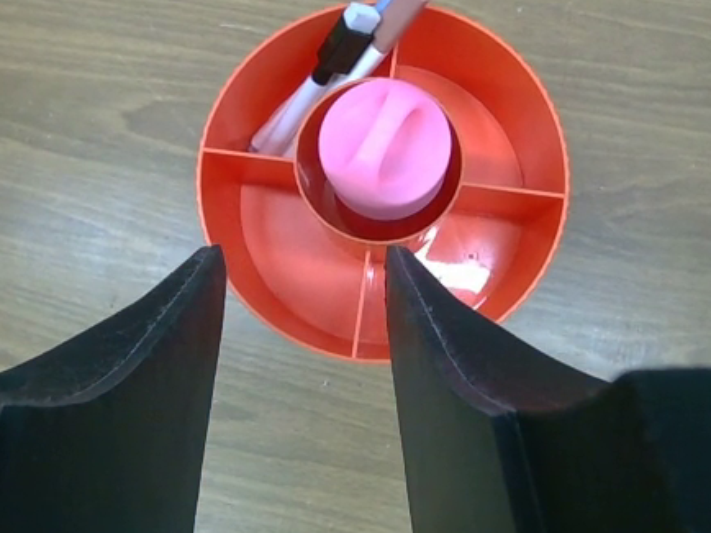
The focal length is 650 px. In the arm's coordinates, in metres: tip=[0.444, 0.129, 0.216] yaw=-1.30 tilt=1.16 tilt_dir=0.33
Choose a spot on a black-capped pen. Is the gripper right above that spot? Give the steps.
Black-capped pen: pixel (341, 45)
Going straight down, the gripper lands at: (354, 305)
Error right in the picture ~ 0.000 m
Error up in the picture ~ 0.103 m
Picture right, in the arm's axes = (cos(yaw), sin(yaw)) = (cos(-1.30), sin(-1.30)) = (0.267, -0.964)
Picture up, in the arm's axes = (-sin(yaw), cos(yaw)) = (0.964, 0.267)
Move = error right * picture right + error up * picture up = 0.000 * (0.267, -0.964) + 0.103 * (0.964, 0.267) = (0.099, 0.028) m
Target = tip + move = (0.444, 0.129) + (0.099, 0.028) = (0.543, 0.157) m
Distance to move = sqrt(0.099**2 + 0.028**2) = 0.103 m
Lined up (within 0.02 m)? 0.103 >= 0.02, so no
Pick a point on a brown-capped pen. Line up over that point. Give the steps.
Brown-capped pen: pixel (405, 2)
Going straight down, the gripper lands at: (354, 305)
Error right in the picture ~ 0.026 m
Error up in the picture ~ 0.110 m
Picture right, in the arm's axes = (cos(yaw), sin(yaw)) = (cos(-1.30), sin(-1.30)) = (0.267, -0.964)
Picture up, in the arm's axes = (-sin(yaw), cos(yaw)) = (0.964, 0.267)
Move = error right * picture right + error up * picture up = 0.026 * (0.267, -0.964) + 0.110 * (0.964, 0.267) = (0.113, 0.004) m
Target = tip + move = (0.444, 0.129) + (0.113, 0.004) = (0.557, 0.133) m
Distance to move = sqrt(0.113**2 + 0.004**2) = 0.113 m
Lined up already (within 0.02 m)? 0.113 >= 0.02, so no
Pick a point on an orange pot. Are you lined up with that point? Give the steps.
Orange pot: pixel (277, 256)
Going straight down, the gripper lands at: (354, 305)
Error right in the picture ~ -0.043 m
Error up in the picture ~ 0.029 m
Picture right, in the arm's axes = (cos(yaw), sin(yaw)) = (cos(-1.30), sin(-1.30)) = (0.267, -0.964)
Picture up, in the arm's axes = (-sin(yaw), cos(yaw)) = (0.964, 0.267)
Move = error right * picture right + error up * picture up = -0.043 * (0.267, -0.964) + 0.029 * (0.964, 0.267) = (0.016, 0.049) m
Target = tip + move = (0.444, 0.129) + (0.016, 0.049) = (0.460, 0.178) m
Distance to move = sqrt(0.016**2 + 0.049**2) = 0.052 m
Lined up (within 0.02 m)? 0.052 >= 0.02, so no
